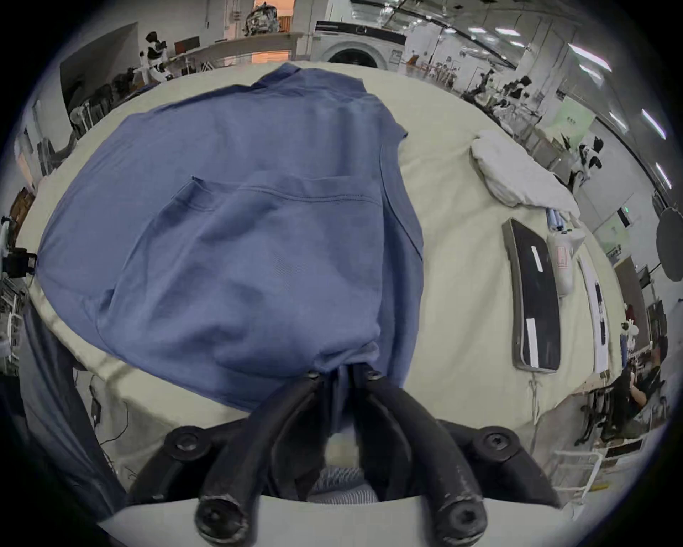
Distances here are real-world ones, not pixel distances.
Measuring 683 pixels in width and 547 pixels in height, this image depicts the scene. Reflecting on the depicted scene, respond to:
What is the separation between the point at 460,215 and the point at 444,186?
0.038 metres

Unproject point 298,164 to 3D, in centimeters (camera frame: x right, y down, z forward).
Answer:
(-3.7, -9.3, 15.4)

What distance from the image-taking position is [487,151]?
0.215 metres

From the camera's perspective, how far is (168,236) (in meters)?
0.118

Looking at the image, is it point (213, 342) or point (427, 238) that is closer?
point (213, 342)

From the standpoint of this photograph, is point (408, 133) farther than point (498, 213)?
Yes

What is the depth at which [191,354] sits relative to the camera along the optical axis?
90 mm

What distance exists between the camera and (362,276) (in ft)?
0.386

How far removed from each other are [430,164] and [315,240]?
6.97 inches

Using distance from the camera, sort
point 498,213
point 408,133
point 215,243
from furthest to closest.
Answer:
point 408,133
point 498,213
point 215,243

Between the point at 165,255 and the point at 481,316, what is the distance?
24.2 centimetres

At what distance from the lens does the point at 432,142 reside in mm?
231

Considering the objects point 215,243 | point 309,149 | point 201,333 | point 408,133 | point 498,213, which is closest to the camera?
point 201,333

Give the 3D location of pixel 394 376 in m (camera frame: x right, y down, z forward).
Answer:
(0.032, 0.063, 0.111)

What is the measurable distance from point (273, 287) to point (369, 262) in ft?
0.189

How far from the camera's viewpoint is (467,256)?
15.3 centimetres

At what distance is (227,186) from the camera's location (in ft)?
0.446

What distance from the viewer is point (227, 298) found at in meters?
0.102

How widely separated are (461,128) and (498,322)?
401mm

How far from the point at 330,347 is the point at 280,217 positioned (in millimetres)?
89

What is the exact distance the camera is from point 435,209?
169 millimetres

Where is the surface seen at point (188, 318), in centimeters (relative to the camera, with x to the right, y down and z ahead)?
(-8.8, 2.6, 9.4)
